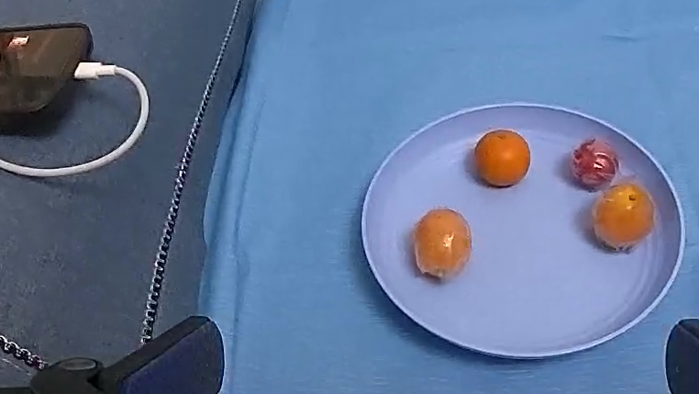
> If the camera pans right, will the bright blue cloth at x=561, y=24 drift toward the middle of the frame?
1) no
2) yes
2)
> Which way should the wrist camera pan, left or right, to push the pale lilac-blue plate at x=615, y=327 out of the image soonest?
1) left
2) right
1)
